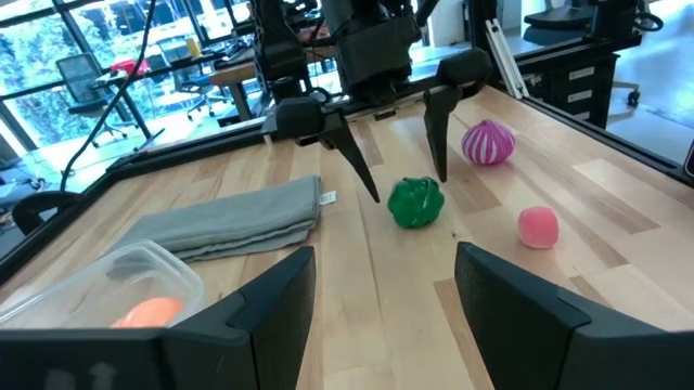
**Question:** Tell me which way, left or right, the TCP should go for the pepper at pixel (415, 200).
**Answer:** Right

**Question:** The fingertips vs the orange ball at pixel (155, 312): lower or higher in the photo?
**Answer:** Higher

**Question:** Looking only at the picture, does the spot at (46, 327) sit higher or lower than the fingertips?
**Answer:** Lower

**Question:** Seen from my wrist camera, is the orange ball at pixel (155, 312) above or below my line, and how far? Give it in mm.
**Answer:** Down 78 mm

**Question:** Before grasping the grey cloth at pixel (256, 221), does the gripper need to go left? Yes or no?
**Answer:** Yes

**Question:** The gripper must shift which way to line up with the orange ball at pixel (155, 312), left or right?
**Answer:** Left

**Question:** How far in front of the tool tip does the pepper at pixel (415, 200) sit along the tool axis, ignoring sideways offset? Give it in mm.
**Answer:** About 201 mm

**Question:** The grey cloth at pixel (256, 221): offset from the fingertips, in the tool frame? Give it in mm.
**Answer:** Left 117 mm / down 103 mm / forward 265 mm

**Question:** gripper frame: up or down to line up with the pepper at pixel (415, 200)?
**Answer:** Down

